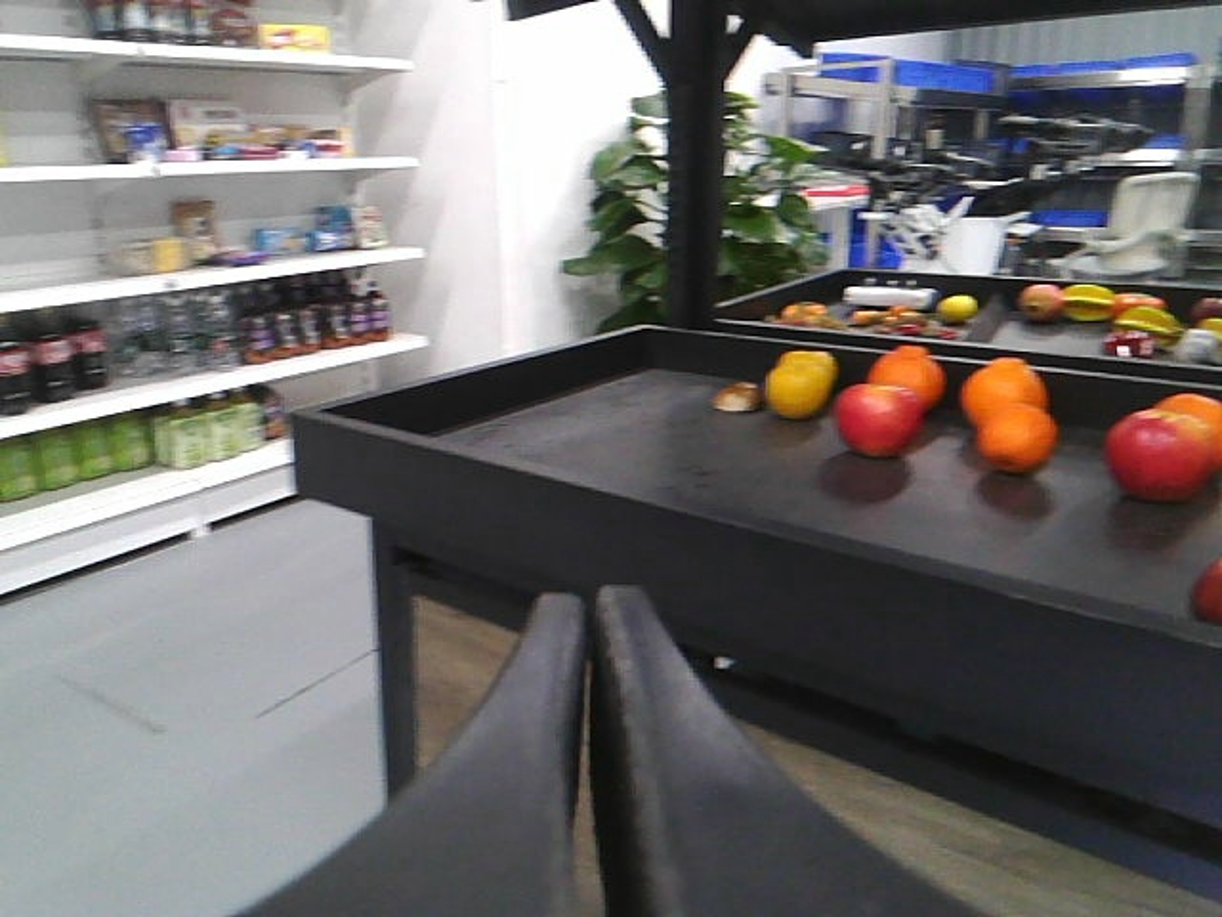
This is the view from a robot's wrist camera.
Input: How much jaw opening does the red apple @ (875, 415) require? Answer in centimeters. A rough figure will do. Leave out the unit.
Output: 9
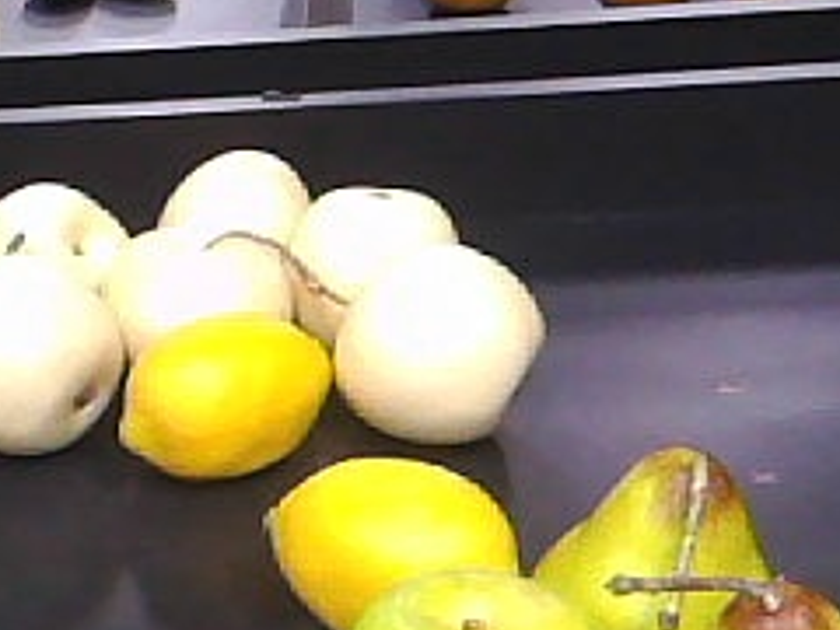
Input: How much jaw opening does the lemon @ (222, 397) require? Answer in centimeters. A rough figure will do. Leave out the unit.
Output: 8
